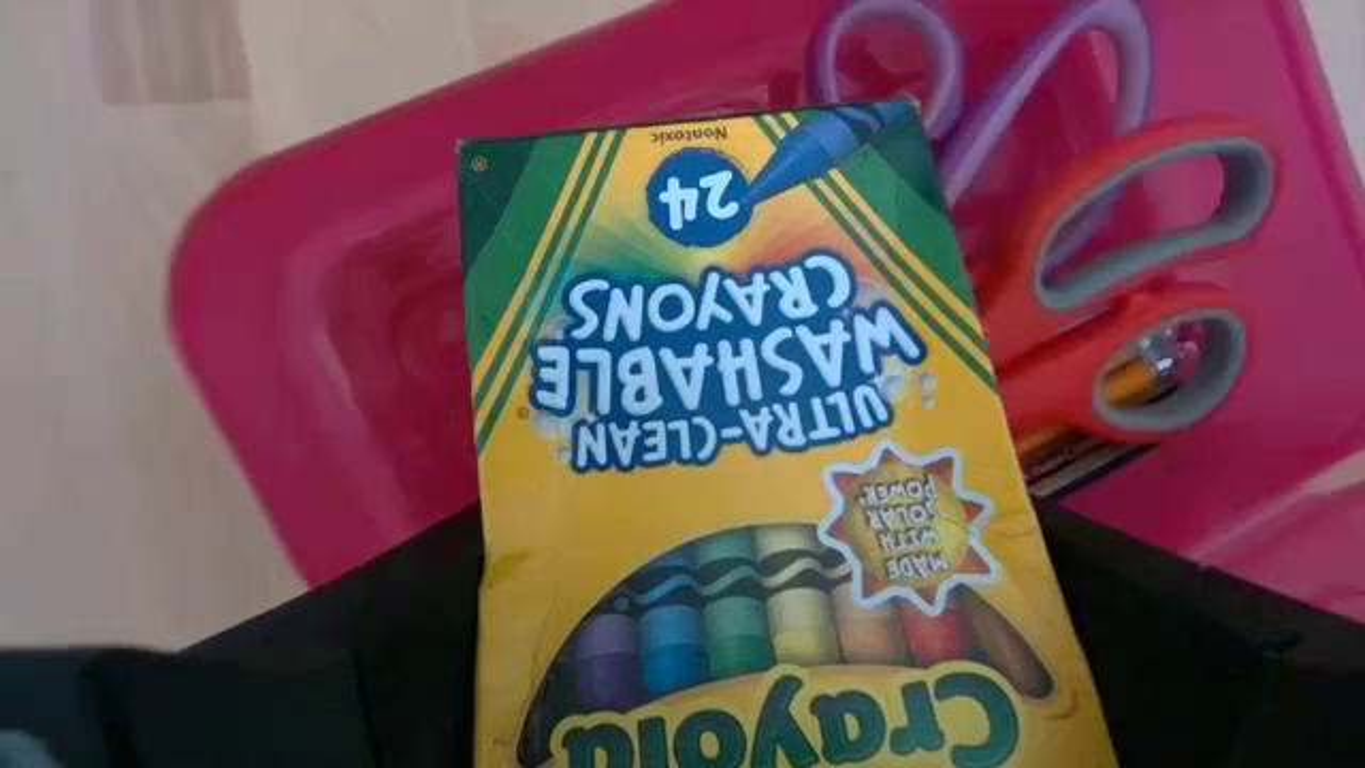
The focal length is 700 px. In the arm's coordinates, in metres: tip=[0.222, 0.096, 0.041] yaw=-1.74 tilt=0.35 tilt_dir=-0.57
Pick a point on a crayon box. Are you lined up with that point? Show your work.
Crayon box: at (747, 427)
Going straight down, the gripper lands at: (754, 504)
Offset right in the picture ≈ -0.005 m
Offset up in the picture ≈ 0.014 m
Picture right, in the arm's axes = (cos(yaw), sin(yaw)) = (cos(-1.74), sin(-1.74)) = (-0.168, -0.986)
Picture up, in the arm's axes = (-sin(yaw), cos(yaw)) = (0.986, -0.168)
Move = offset right × picture right + offset up × picture up = -0.005 × (-0.168, -0.986) + 0.014 × (0.986, -0.168) = (0.015, 0.003) m
Target = tip + move = (0.222, 0.096) + (0.015, 0.003) = (0.237, 0.099) m
Length of the move = √(0.015² + 0.003²) = 0.015 m
Lined up (within 0.02 m)? 0.015 < 0.02, so yes
